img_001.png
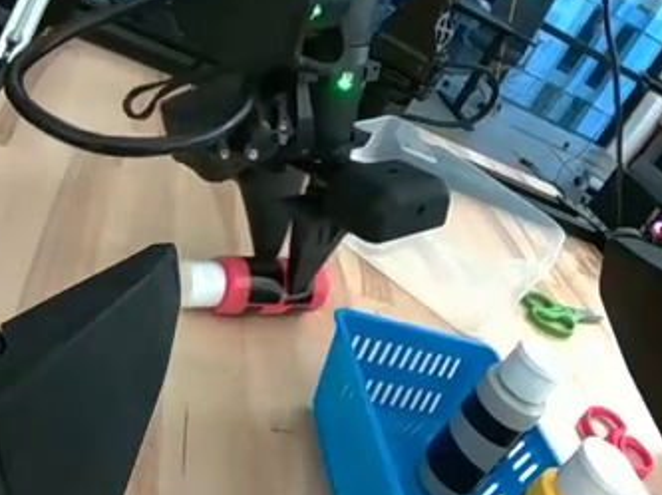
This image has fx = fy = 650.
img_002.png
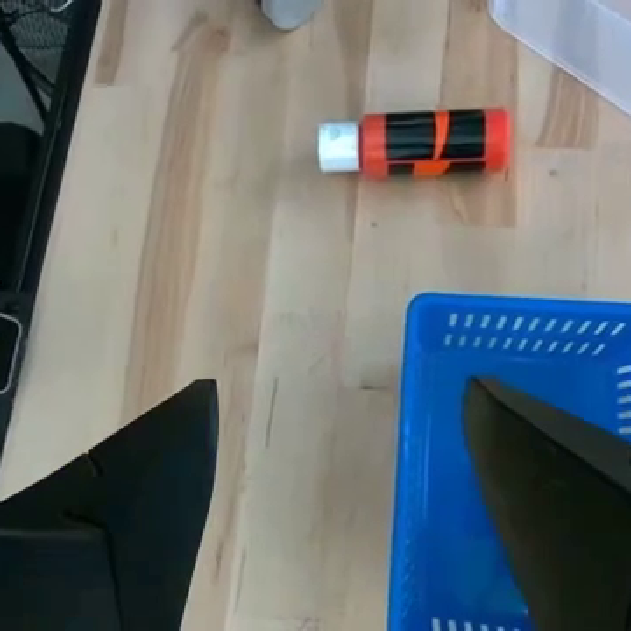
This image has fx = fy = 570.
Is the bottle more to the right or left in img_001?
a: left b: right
b

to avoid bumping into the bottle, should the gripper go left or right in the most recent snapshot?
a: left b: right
a

